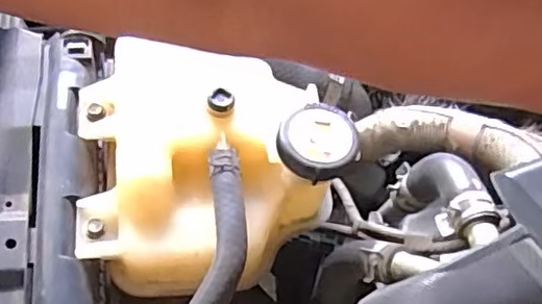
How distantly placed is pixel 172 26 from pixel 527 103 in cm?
15.8

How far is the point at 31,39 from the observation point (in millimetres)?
461

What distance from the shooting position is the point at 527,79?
0.26m

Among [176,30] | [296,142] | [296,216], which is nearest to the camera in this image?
[176,30]

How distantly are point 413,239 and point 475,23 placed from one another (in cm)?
21.0

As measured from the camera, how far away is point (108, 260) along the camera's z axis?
387 mm

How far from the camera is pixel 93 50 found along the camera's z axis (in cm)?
46.8

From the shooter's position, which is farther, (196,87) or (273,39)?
(196,87)

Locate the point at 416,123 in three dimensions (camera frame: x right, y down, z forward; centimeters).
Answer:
(10.4, -2.0, 46.4)

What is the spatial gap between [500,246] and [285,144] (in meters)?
0.13

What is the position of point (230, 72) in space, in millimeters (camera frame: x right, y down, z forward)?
(-29, -55, 431)

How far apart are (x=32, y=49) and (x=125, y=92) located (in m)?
0.09

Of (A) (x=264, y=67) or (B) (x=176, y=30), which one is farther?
(A) (x=264, y=67)

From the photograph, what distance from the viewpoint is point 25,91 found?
43.6 cm

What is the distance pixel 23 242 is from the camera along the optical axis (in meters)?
0.38

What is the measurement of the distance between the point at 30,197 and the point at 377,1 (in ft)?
0.93

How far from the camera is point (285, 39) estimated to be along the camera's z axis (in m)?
0.23

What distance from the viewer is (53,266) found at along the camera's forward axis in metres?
0.36

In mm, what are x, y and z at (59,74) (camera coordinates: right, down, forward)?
(-154, -57, 441)

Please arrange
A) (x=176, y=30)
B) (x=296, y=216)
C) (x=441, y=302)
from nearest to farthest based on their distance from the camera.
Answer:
(x=176, y=30), (x=441, y=302), (x=296, y=216)

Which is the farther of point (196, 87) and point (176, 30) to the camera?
point (196, 87)

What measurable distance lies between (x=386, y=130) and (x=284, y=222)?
0.358ft

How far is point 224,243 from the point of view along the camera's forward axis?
1.181 ft
